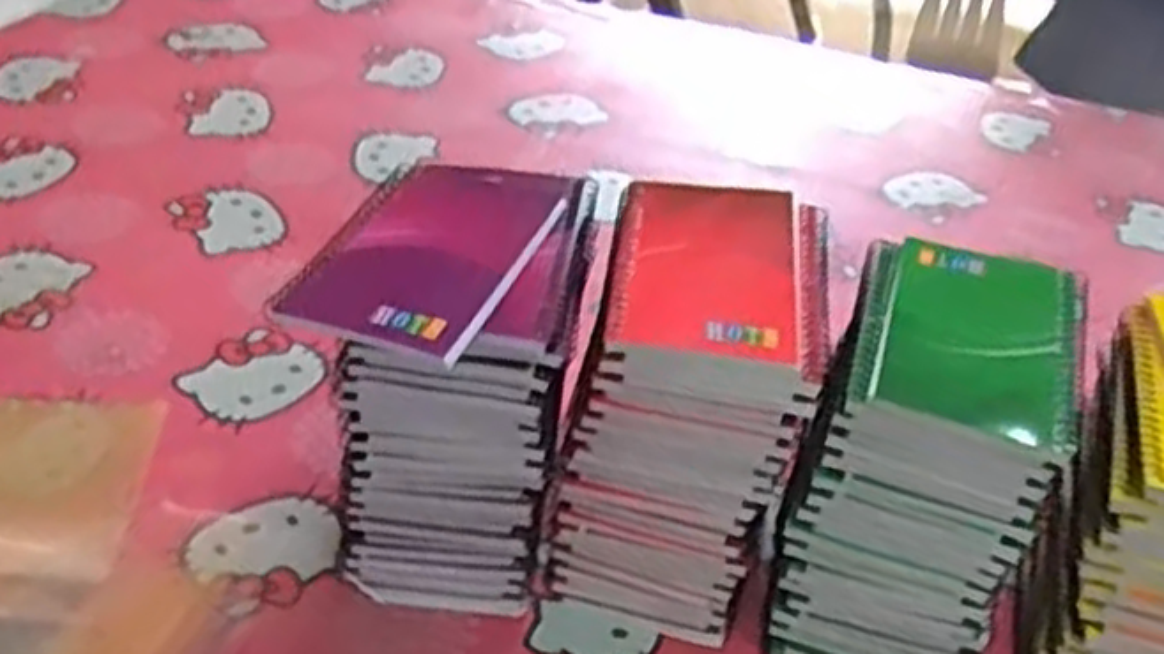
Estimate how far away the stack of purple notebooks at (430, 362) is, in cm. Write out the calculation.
Endpoints: (430, 164), (433, 610)
Real size ≈ 22.1 cm
Apparent size = √((433 - 430)² + (610 - 164)²) = 446 px
Focal length ≈ 1210 px
Depth = focal length · real size / apparent size = 1210 · 22.1 / 446 = 60.0 cm
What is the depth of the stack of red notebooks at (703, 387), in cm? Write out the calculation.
Endpoints: (747, 189), (639, 623)
Real size ≈ 22.1 cm
Apparent size = √((747 - 639)² + (623 - 189)²) = 447 px
Depth = focal length · real size / apparent size = 1210 · 22.1 / 447 = 59.8 cm
